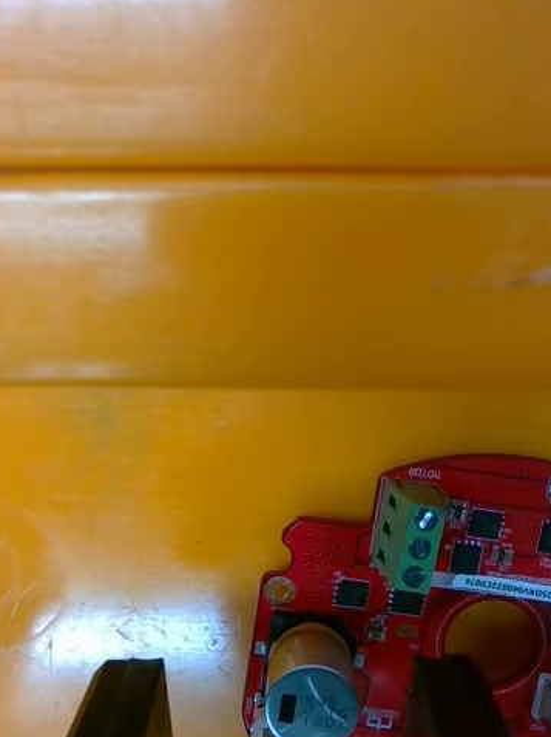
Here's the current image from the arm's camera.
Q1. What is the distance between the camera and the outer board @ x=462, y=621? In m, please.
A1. It's about 0.117 m away.

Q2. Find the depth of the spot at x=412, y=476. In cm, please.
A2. That's 11.1 cm.

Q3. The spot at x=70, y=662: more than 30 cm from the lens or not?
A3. No

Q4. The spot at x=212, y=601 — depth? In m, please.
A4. Its depth is about 0.122 m.

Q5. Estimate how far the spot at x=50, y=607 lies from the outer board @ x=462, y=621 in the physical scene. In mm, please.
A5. It's about 84 mm.

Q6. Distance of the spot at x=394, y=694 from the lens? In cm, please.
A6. The depth is 11.6 cm.

